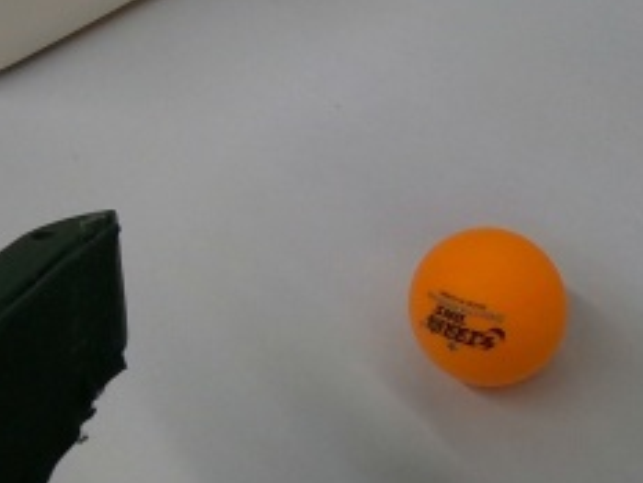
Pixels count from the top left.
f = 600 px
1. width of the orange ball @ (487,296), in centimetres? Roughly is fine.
4 cm
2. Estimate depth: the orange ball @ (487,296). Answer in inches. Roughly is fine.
6 in
